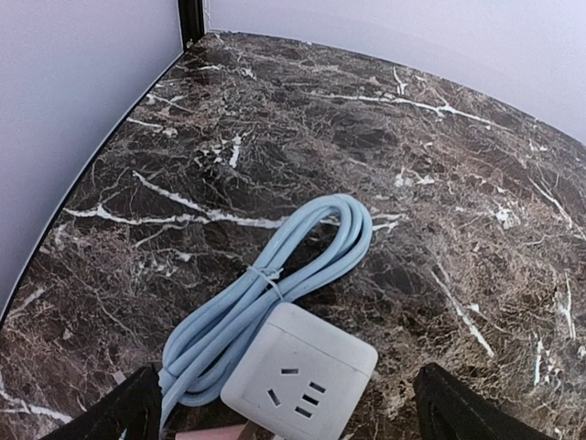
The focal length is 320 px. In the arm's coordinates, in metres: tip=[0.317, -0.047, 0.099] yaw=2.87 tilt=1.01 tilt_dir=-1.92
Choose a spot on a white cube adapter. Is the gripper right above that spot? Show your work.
White cube adapter: at (299, 379)
Where the gripper would land: (283, 392)
Error right in the picture ≈ 0.007 m
Error up in the picture ≈ 0.006 m
Picture right, in the arm's axes = (cos(yaw), sin(yaw)) = (cos(2.87), sin(2.87)) = (-0.963, 0.268)
Picture up, in the arm's axes = (-sin(yaw), cos(yaw)) = (-0.268, -0.963)
Move = error right × picture right + error up × picture up = 0.007 × (-0.963, 0.268) + 0.006 × (-0.268, -0.963) = (-0.008, -0.004) m
Target = tip + move = (0.317, -0.047) + (-0.008, -0.004) = (0.309, -0.051) m
Distance to move = √((-0.008)² + (-0.004)²) = 0.009 m
Lined up (within 0.02 m)? 0.009 < 0.02, so yes
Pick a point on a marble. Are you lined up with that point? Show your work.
Marble: at (259, 126)
Where the gripper would land: (283, 392)
Error right in the picture ≈ -0.016 m
Error up in the picture ≈ 0.233 m
Picture right, in the arm's axes = (cos(yaw), sin(yaw)) = (cos(2.87), sin(2.87)) = (-0.963, 0.268)
Picture up, in the arm's axes = (-sin(yaw), cos(yaw)) = (-0.268, -0.963)
Move = error right × picture right + error up × picture up = -0.016 × (-0.963, 0.268) + 0.233 × (-0.268, -0.963) = (-0.047, -0.229) m
Target = tip + move = (0.317, -0.047) + (-0.047, -0.229) = (0.270, -0.276) m
Distance to move = √((-0.047)² + (-0.229)²) = 0.234 m
Lined up (within 0.02 m)? 0.234 ≥ 0.02, so no
